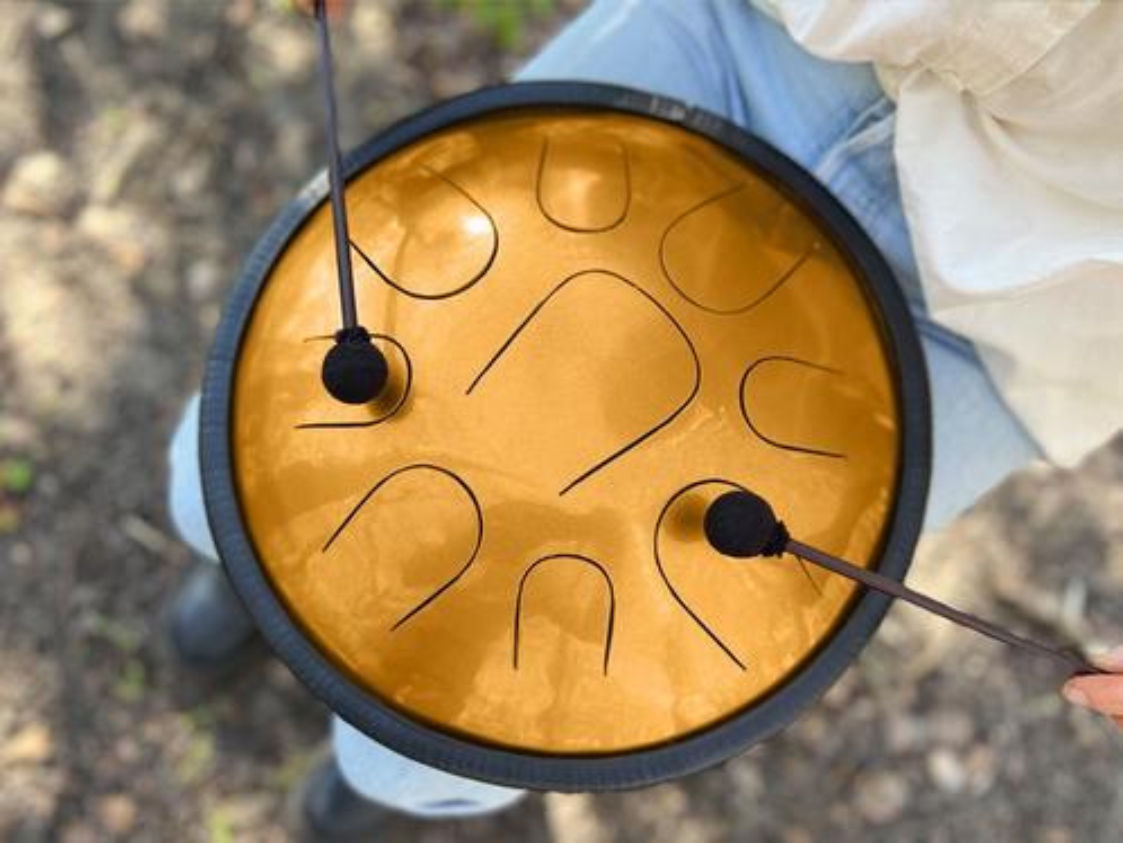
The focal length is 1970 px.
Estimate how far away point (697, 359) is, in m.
0.869
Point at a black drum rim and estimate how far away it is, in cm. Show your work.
Location: (510, 758)
Opposite edges: (253, 616), (909, 318)
Size in pixels = √((909 - 253)² + (616 - 318)²) = 721 px
Real size ≈ 32.7 cm
Depth = focal length × real size / size in pixels = 1970 × 32.7 / 721 = 89.3 cm
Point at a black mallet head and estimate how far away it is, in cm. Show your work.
Location: (745, 526)
Opposite edges: (706, 510), (785, 544)
Size in pixels = √((785 - 706)² + (544 - 510)²) = 86 px
Real size ≈ 3.6 cm
Depth = focal length × real size / size in pixels = 1970 × 3.6 / 86 = 82.5 cm
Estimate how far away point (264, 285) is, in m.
0.936
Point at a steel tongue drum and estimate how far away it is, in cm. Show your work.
Location: (567, 436)
Opposite edges: (208, 395), (925, 483)
Size in pixels = √((925 - 208)² + (483 - 395)²) = 722 px
Real size ≈ 32.0 cm
Depth = focal length × real size / size in pixels = 1970 × 32.0 / 722 = 87.3 cm
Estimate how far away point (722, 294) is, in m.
0.890
